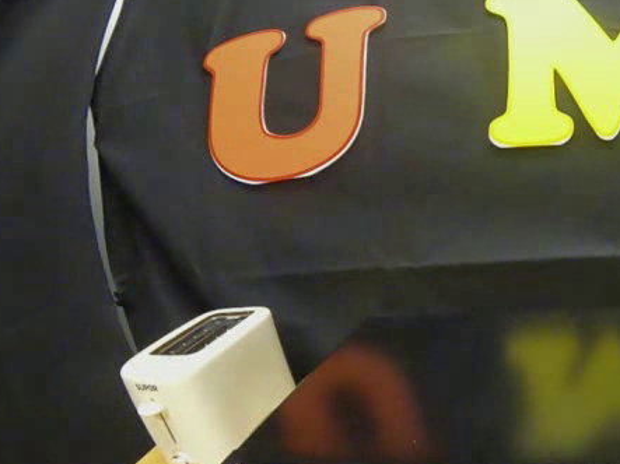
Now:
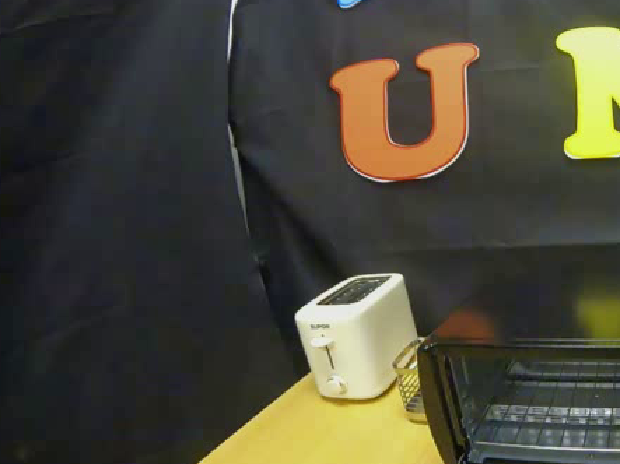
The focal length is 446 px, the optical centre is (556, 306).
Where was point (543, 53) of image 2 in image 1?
[469, 18]
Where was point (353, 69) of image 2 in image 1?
[232, 44]
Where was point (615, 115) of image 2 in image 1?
[557, 91]
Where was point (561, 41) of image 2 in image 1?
[493, 2]
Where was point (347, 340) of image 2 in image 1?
[184, 406]
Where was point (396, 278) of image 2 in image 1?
[260, 315]
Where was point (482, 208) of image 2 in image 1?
[375, 216]
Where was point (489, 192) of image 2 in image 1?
[385, 193]
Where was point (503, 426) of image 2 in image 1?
out of view
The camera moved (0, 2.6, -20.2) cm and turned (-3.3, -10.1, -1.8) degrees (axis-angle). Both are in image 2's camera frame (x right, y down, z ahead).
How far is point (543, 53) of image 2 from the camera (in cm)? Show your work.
Match in image 1: (469, 18)
Lens distortion: too large to triangulate
Estimated depth ≈ 65.0 cm
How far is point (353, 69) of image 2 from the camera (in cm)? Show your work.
Match in image 1: (232, 44)
Lens distortion: too large to triangulate
Estimated depth ≈ 67.7 cm
